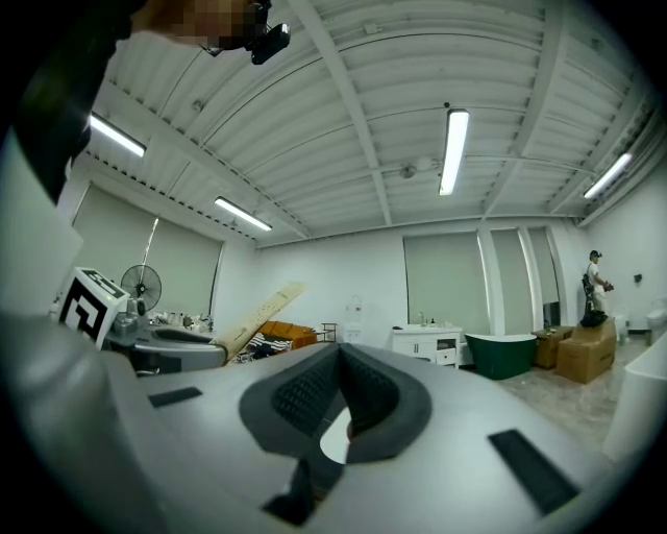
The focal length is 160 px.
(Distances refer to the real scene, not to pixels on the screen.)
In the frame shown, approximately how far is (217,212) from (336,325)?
3.66 m

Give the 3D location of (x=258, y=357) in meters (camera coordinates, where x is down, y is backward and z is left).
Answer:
(1.699, -2.499, 1.458)

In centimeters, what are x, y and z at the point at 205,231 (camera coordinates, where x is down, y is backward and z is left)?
(-87.5, -324.6, 333.0)

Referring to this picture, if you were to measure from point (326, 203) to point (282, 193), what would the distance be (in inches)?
31.85

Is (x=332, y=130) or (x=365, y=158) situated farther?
(x=365, y=158)

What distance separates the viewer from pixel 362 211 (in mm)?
2988

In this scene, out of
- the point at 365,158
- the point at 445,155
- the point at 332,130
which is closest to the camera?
the point at 445,155

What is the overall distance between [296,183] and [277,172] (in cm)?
33.8

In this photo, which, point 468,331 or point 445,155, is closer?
point 445,155

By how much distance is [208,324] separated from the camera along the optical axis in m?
3.02

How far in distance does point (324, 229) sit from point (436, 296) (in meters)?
2.77

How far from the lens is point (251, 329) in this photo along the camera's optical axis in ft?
0.62

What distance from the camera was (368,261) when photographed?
3270 millimetres

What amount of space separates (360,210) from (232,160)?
2.31m

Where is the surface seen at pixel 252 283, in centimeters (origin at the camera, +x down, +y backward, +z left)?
(52.9, -438.6, 255.8)

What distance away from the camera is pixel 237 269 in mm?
3989

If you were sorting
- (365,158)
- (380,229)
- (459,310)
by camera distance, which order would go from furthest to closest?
(380,229) → (459,310) → (365,158)

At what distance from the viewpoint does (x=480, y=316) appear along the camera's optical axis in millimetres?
2222

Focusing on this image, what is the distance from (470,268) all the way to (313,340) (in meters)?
3.43

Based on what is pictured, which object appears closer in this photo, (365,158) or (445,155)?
(445,155)

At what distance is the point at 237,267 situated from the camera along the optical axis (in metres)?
3.99

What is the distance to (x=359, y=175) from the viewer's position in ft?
6.62

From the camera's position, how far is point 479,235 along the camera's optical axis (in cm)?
250.7
